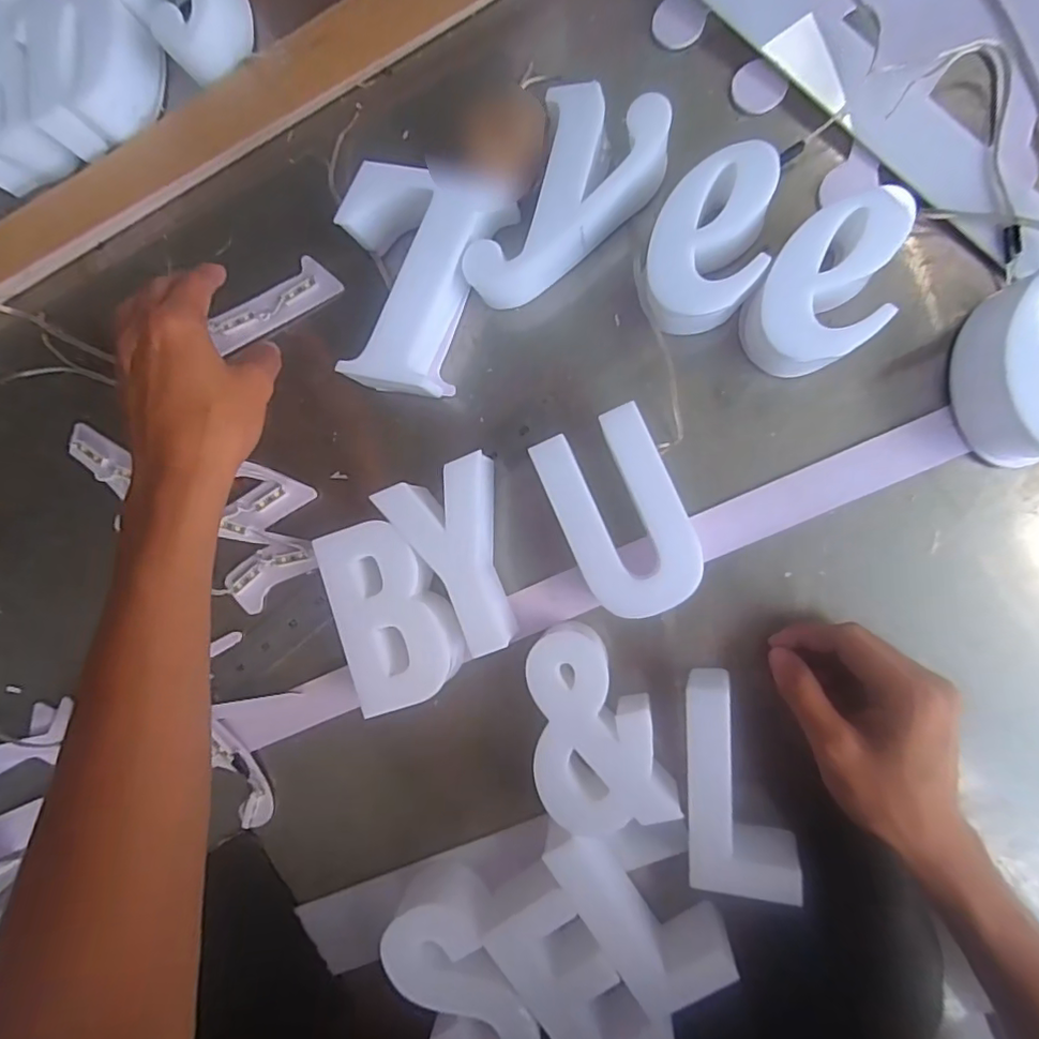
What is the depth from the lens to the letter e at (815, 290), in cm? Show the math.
Opposite edges: (914, 200), (752, 363)
Actual size across the line of sight ≈ 12.7 cm
Apparent size = √((914 − 752)² + (363 − 200)²) = 230 px
Focal length ≈ 600 px
Depth = focal length × actual size ÷ apparent size = 600 × 12.7 ÷ 230 = 33.1 cm
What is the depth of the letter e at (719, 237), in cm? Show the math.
Opposite edges: (720, 149), (699, 333)
Actual size across the line of sight ≈ 10.5 cm
Apparent size = √((720 − 699)² + (333 − 149)²) = 185 px
Depth = focal length × actual size ÷ apparent size = 600 × 10.5 ÷ 185 = 34.1 cm
